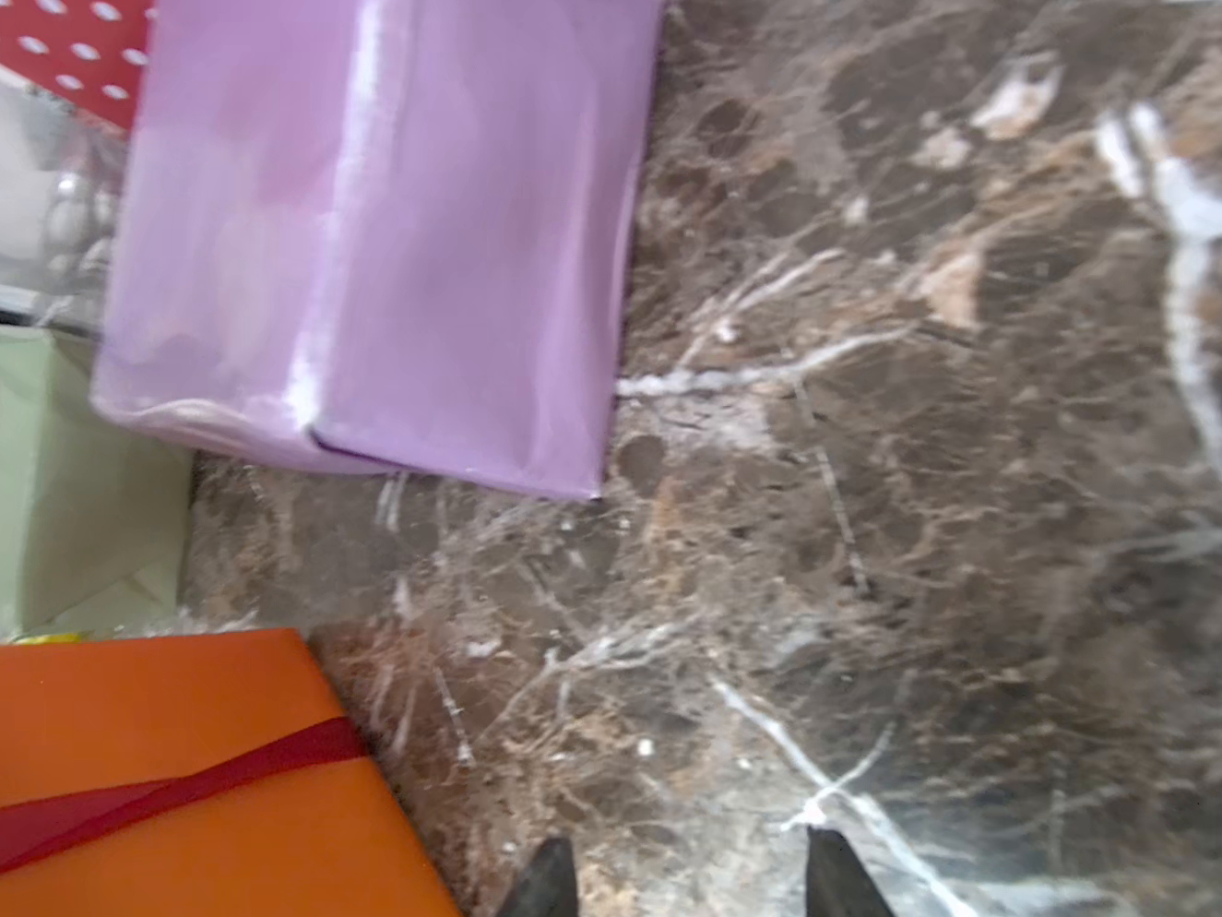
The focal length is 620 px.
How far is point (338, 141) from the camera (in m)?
0.115
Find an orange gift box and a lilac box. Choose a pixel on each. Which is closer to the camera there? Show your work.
Orange gift box: at (131, 803), depth ≈ 16.8 cm
Lilac box: at (371, 268), depth ≈ 11.6 cm
Compare the depths: 11.6 < 16.8
Answer: lilac box
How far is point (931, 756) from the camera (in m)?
0.125
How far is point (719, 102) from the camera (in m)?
0.164
